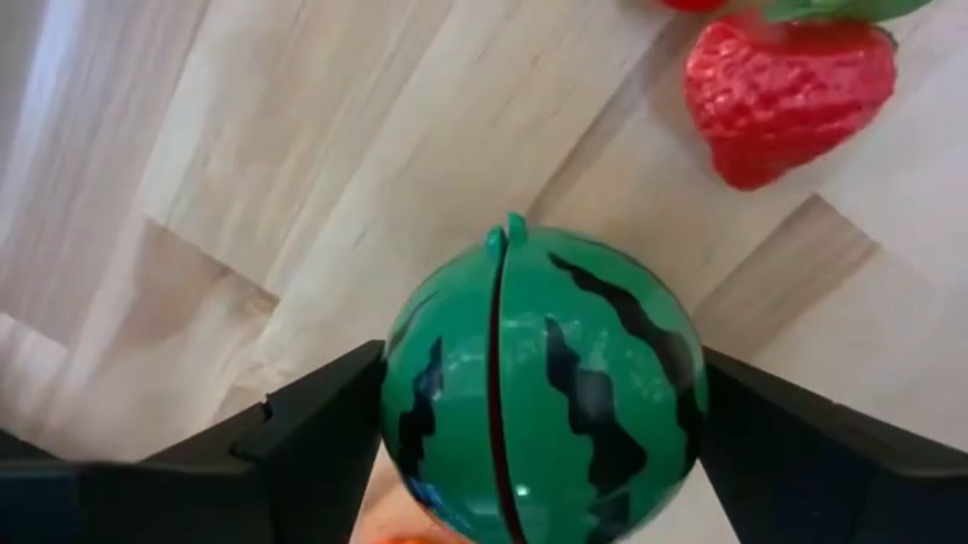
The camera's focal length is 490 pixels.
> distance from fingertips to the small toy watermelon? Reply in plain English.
0.034 metres.
